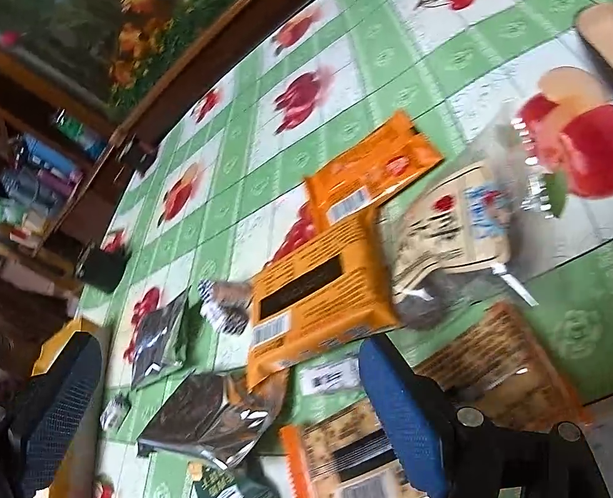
Q: What distance separates the dark green packet located at (x=235, y=494) from the camera? Use m. Just the number.
A: 0.182
Q: Determine the distance from the spot at (x=204, y=276) to the yellow box located at (x=62, y=490). Use m. Just the number.
A: 0.252
Q: Find which of the spot at (x=465, y=314) and the yellow box located at (x=62, y=490) lies farther from the camera.
A: yellow box located at (x=62, y=490)
Q: need distance the dark green packet located at (x=235, y=494) to the silver bag located at (x=215, y=413)
Use m. Just the number.
A: 0.051
Q: How far does the camera sit from the silver bag located at (x=215, y=413)? Use m. Just the number.
A: 0.196
